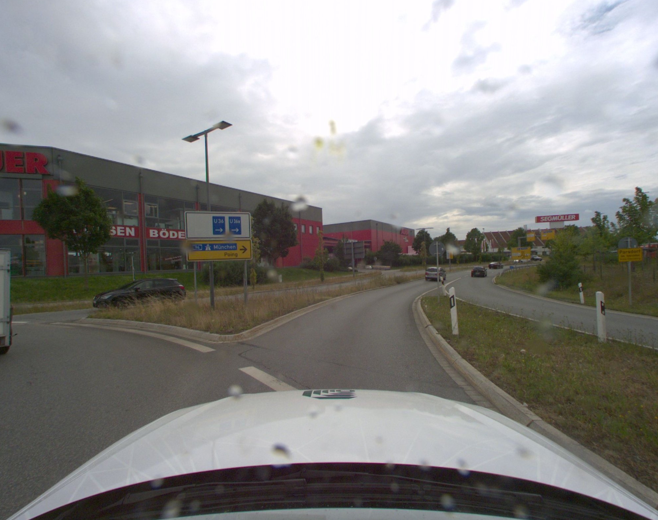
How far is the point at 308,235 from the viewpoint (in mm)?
56816

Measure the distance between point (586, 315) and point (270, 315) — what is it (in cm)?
1111

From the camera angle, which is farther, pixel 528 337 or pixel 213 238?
pixel 213 238

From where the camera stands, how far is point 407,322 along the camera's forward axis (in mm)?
9693

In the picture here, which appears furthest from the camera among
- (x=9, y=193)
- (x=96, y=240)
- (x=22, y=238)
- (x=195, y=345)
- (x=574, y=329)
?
(x=9, y=193)

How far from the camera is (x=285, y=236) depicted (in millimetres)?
41548

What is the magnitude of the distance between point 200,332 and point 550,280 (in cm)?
2886

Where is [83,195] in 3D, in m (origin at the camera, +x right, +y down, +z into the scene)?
(-17.47, -4.51, 22.62)

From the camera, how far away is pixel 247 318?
30.3 ft

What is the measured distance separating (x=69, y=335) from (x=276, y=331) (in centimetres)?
569

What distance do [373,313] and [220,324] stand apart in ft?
18.3

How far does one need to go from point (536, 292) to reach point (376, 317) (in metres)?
17.4

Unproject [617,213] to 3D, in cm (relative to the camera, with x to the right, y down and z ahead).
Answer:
(2282, -364, 2576)

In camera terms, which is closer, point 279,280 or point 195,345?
point 195,345

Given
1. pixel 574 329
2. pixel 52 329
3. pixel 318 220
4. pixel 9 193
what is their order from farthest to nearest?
pixel 318 220 > pixel 9 193 > pixel 52 329 > pixel 574 329

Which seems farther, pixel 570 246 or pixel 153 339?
pixel 570 246

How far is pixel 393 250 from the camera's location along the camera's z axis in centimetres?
7068

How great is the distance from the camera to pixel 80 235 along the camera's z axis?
903 inches

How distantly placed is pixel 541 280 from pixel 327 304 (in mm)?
22629

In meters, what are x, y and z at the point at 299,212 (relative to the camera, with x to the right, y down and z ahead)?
(-5.05, -7.94, 54.99)

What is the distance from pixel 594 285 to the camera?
22918mm

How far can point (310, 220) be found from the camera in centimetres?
5741

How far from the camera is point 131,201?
104ft
